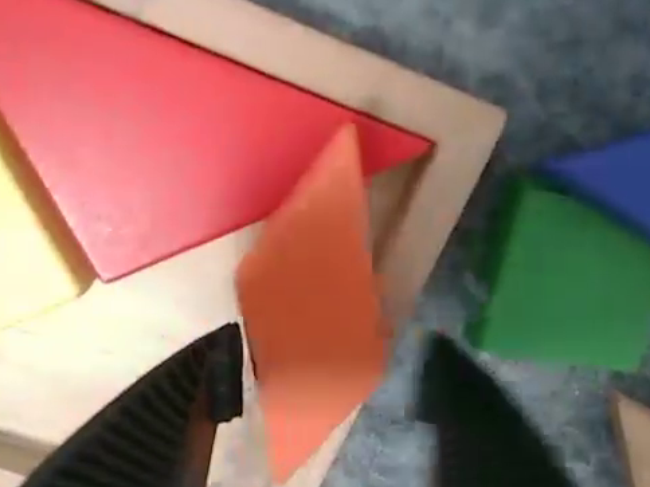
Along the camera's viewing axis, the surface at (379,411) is 6 inches out.
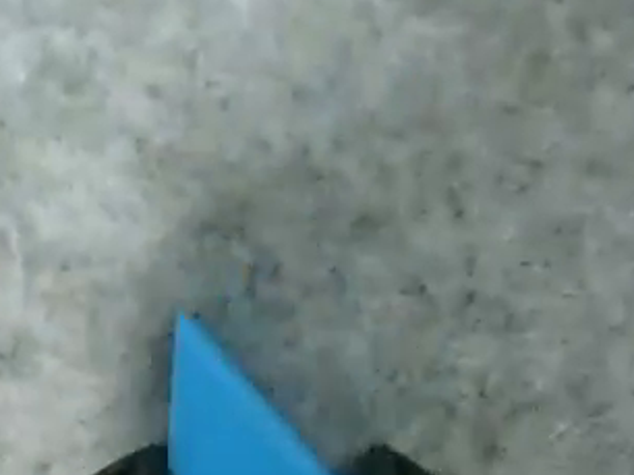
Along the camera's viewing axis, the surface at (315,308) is 4 inches out.
